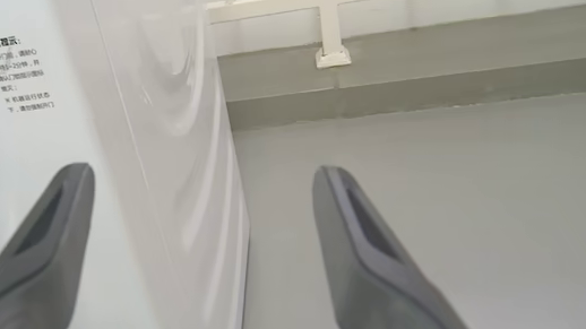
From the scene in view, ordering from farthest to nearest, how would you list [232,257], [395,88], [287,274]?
[395,88] → [287,274] → [232,257]

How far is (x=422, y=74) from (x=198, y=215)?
0.762m

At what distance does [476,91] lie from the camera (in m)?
1.175

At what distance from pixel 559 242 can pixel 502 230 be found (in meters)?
0.070

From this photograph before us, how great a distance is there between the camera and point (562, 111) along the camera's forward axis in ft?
3.685

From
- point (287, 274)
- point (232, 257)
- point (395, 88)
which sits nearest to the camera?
point (232, 257)

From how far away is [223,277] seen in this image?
648 mm

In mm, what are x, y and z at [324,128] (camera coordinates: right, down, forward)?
(58, -77, 1189)

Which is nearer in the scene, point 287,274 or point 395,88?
point 287,274

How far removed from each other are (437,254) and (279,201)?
27.4cm

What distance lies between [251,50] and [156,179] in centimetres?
98.2

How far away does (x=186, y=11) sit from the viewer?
0.589m

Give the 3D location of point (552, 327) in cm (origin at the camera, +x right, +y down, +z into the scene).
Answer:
(29.6, 18.9, 71.9)

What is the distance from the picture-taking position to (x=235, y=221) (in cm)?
78.1

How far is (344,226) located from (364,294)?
0.013 meters

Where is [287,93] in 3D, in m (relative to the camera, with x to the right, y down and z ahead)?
(-0.016, -0.151, 1.188)

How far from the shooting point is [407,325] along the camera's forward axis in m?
0.079

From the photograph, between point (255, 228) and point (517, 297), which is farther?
point (255, 228)

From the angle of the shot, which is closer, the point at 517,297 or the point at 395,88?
the point at 517,297

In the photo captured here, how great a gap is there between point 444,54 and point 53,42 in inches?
42.08

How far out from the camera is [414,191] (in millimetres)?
972

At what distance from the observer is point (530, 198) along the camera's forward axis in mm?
926

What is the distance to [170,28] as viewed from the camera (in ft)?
1.656
